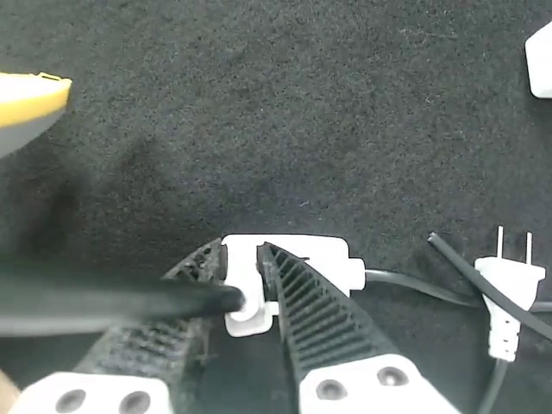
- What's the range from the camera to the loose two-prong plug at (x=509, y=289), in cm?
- 15.9 cm
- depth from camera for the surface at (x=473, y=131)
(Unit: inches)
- 7.1 in
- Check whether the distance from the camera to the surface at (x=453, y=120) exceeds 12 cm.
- yes
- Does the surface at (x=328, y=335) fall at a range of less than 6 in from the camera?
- yes
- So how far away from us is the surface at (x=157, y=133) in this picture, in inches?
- 6.9 in
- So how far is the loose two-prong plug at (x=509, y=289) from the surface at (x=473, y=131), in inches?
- 2.8 in
